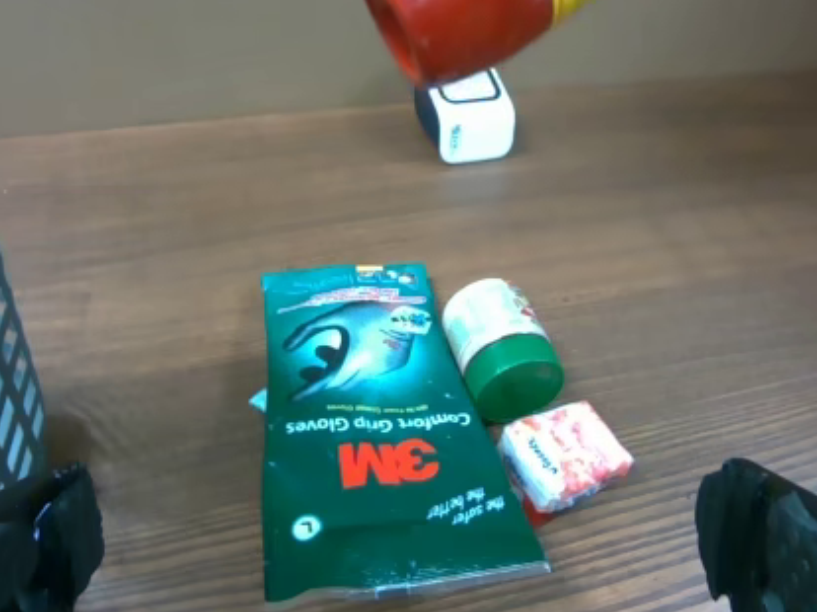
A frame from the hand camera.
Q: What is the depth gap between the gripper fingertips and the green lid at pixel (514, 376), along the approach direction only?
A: 276 mm
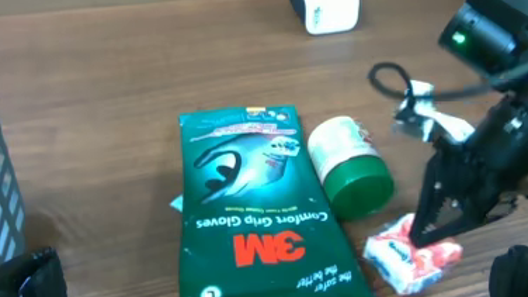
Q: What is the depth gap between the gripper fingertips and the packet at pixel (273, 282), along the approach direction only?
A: 177 mm
